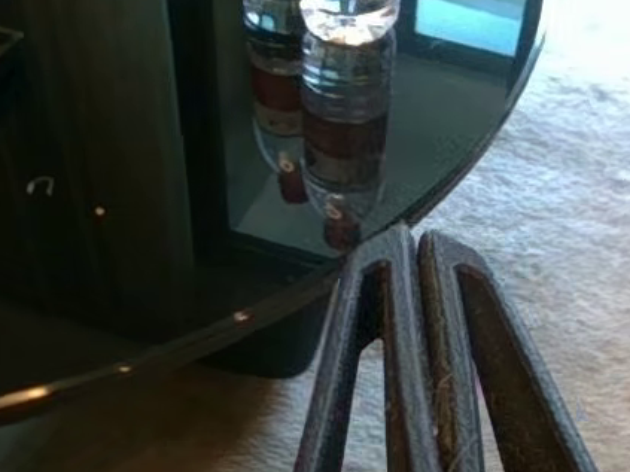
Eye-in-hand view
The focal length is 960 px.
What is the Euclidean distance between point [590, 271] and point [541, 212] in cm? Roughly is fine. Looks like 11 cm.
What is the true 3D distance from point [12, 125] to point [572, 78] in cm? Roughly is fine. About 97 cm, straight-line.
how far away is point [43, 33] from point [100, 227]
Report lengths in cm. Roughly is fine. roughly 20 cm
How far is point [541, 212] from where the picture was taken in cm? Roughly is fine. Around 118 cm.
